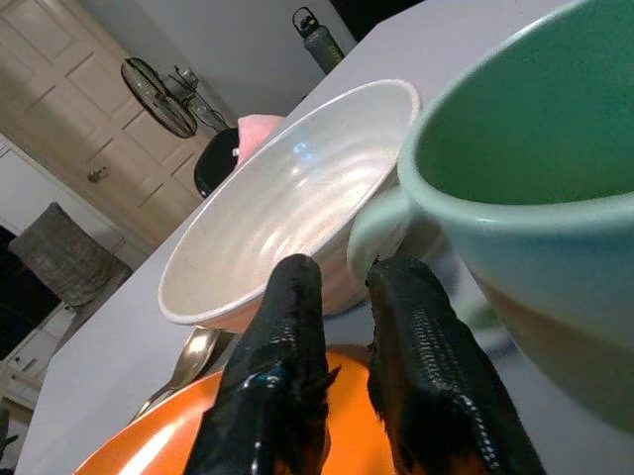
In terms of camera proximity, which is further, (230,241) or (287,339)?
(230,241)

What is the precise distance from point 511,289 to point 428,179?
0.03 metres

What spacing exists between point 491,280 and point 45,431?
0.46 meters

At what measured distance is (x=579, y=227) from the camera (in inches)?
2.45

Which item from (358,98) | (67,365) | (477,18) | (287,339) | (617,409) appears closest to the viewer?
(287,339)

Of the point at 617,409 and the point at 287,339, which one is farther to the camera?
the point at 617,409

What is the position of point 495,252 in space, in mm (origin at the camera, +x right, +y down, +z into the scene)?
(34, 4, 77)

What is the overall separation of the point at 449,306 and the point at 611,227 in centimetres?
2.9

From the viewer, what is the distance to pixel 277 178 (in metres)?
0.27

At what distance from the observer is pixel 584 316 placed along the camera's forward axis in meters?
0.08

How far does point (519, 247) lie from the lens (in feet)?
0.24

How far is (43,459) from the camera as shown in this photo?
345 mm

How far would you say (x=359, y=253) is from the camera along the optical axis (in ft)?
0.45

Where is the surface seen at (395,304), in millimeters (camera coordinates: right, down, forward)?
(15, 13, 76)

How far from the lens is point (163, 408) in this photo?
0.23 metres

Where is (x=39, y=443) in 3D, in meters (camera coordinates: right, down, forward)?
(-0.262, 0.198, 0.378)

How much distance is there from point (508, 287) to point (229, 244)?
200mm

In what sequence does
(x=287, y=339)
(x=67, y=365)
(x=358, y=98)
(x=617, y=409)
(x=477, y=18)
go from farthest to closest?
(x=67, y=365), (x=477, y=18), (x=358, y=98), (x=617, y=409), (x=287, y=339)

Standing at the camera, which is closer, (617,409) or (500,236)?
(500,236)

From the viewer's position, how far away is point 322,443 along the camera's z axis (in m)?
0.07

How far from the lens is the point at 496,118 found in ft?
0.41

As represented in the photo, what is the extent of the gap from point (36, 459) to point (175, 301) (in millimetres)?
278

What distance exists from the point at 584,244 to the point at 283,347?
2.03 inches
